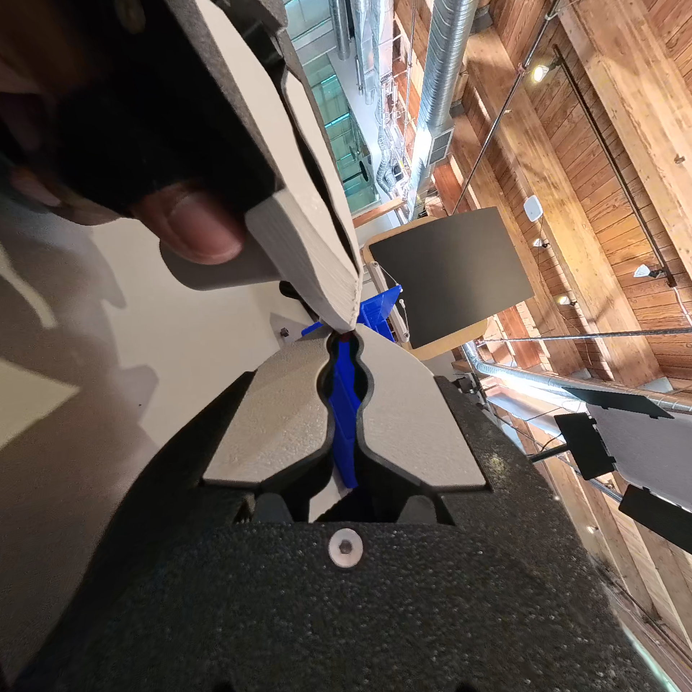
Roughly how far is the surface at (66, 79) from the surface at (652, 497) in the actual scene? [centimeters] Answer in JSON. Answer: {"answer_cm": 100.8}
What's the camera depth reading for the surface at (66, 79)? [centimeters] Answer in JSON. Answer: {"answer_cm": 6.2}
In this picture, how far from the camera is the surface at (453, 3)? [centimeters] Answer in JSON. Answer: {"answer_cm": 252.2}
